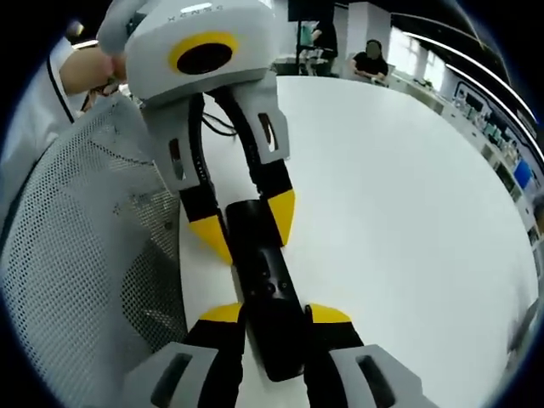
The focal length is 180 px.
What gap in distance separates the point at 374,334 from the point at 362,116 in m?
0.41

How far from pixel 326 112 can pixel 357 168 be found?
0.633ft

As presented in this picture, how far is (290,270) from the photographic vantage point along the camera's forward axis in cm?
14.3

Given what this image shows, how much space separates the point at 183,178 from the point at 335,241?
5.40 inches

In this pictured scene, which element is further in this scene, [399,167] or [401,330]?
[399,167]

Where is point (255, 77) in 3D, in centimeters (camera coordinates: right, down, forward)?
(-1.1, -8.8, 8.8)

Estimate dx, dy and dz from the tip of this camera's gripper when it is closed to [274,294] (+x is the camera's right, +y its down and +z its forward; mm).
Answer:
(-10, -3, -15)

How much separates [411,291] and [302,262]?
0.12 m

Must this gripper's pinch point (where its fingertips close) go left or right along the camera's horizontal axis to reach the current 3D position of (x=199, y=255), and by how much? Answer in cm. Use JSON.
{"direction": "left", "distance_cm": 7.9}

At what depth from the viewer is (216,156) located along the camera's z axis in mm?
233

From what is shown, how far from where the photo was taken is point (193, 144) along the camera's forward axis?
4.21 inches

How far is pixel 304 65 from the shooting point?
1472 millimetres

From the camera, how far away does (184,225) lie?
0.17 m

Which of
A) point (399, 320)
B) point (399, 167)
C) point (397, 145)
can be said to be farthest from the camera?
point (397, 145)

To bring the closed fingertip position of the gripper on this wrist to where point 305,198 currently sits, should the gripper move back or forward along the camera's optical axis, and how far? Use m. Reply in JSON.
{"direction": "forward", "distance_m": 0.058}

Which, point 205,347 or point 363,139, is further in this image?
point 363,139

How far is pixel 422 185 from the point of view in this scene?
20.0cm

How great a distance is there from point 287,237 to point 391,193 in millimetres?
150

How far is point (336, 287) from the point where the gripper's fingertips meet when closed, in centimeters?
4.0

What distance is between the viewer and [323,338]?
6.5 centimetres

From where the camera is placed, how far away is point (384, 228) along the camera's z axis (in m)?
0.16

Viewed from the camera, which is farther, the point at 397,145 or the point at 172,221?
the point at 397,145

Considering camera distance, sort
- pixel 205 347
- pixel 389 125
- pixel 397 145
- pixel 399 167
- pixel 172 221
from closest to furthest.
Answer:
pixel 205 347 → pixel 172 221 → pixel 399 167 → pixel 397 145 → pixel 389 125

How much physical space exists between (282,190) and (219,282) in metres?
0.09

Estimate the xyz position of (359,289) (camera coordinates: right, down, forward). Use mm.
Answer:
(72, 61, 130)

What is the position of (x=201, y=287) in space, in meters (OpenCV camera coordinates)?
(-0.061, 0.059, 0.134)

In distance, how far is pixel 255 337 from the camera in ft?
0.35
